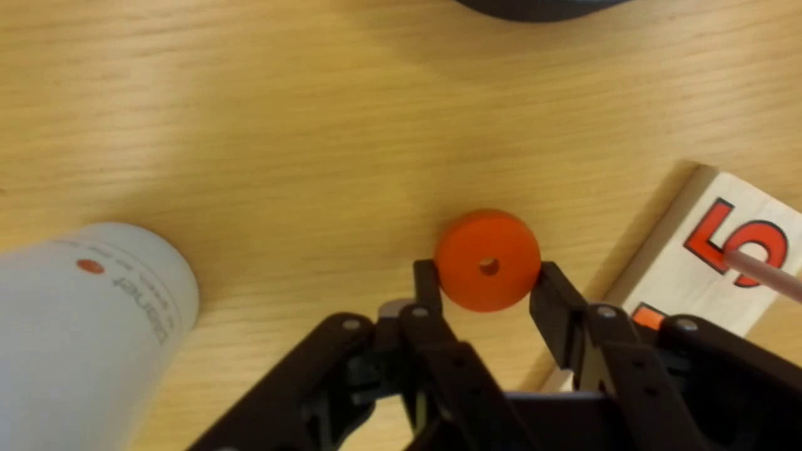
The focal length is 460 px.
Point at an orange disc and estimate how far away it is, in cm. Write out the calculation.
Location: (489, 249)
Edges: (476, 211), (500, 309)
Apparent span = √((500 - 476)² + (309 - 211)²) = 101 px
Physical span ≈ 3.7 cm
Depth = focal length · physical span / apparent span = 460 · 3.7 / 101 = 16.9 cm
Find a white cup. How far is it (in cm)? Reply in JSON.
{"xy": [98, 287], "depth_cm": 13.3}
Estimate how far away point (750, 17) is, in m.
0.160
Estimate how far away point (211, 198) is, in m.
0.175
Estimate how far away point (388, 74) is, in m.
0.162
